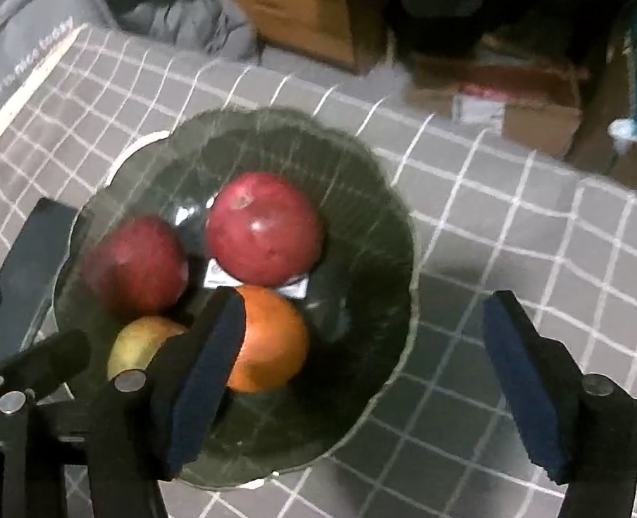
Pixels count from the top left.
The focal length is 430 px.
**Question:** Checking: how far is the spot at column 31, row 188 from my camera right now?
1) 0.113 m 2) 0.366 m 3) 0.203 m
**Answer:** 2) 0.366 m

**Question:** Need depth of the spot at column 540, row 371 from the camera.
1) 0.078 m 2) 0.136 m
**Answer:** 1) 0.078 m

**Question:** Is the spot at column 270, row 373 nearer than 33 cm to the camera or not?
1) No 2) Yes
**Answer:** 2) Yes

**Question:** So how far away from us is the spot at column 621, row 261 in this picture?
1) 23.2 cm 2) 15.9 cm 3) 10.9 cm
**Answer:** 1) 23.2 cm

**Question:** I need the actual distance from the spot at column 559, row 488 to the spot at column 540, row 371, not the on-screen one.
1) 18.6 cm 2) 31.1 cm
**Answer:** 1) 18.6 cm

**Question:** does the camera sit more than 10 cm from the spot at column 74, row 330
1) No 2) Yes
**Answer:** 2) Yes

